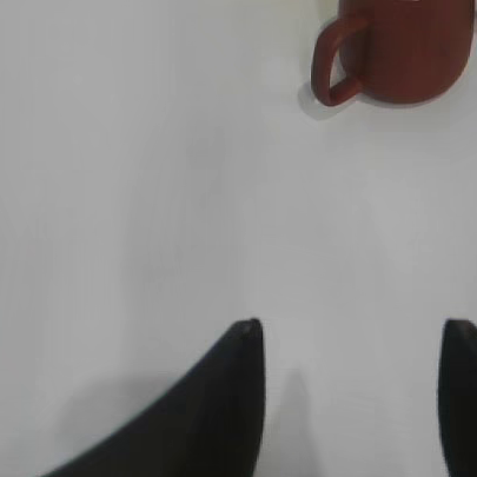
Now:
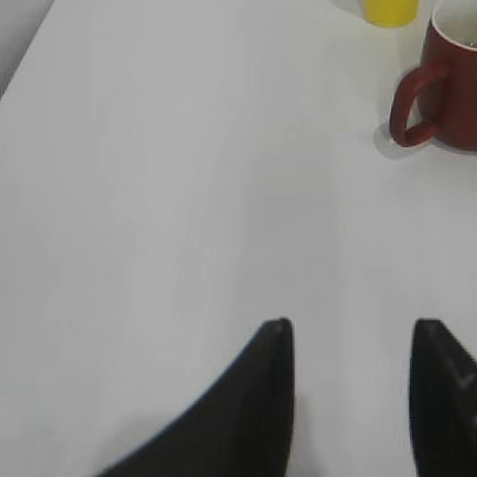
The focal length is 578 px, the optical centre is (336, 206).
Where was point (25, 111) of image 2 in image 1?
out of view
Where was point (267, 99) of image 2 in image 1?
[179, 66]
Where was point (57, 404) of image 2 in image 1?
out of view
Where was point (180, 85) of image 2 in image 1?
[80, 58]
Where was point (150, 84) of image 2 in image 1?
[45, 59]
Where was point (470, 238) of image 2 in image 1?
[406, 196]
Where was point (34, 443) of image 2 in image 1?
out of view
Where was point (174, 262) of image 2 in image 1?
[95, 256]
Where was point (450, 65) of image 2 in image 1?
[369, 15]
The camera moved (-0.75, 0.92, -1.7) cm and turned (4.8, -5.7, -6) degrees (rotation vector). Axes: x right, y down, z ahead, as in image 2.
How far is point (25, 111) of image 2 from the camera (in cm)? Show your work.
Match in image 1: out of view, so can't triangulate
Depth by eye ≈ 46.1 cm
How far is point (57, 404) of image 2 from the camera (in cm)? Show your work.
Match in image 1: out of view, so can't triangulate
Depth by eye ≈ 29.6 cm
